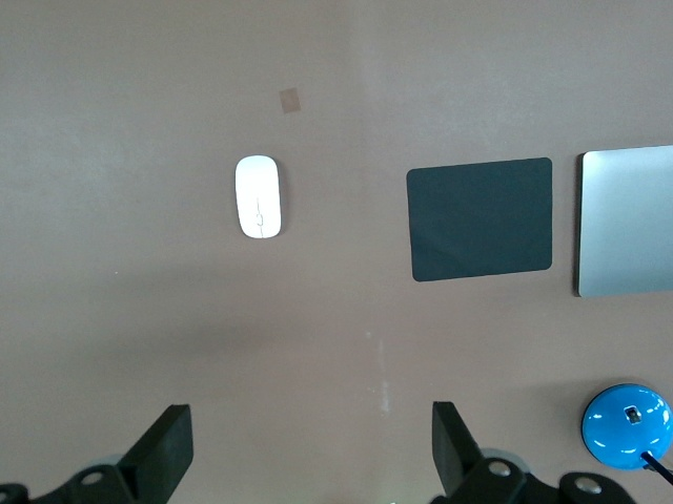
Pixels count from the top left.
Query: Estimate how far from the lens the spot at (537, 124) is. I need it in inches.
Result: 22.1 inches
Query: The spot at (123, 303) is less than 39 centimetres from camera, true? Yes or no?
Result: no
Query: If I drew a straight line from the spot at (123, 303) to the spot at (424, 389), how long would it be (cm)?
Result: 47.0 centimetres
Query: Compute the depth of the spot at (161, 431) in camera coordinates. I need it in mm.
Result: 128 millimetres
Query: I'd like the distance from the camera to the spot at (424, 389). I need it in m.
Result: 0.631 metres
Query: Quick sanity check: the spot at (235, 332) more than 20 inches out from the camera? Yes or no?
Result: yes
